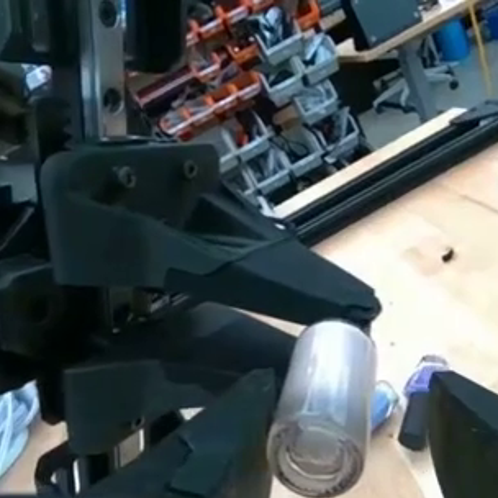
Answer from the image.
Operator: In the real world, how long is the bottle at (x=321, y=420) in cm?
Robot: 3.7
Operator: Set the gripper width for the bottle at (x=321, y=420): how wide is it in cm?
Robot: 1.7
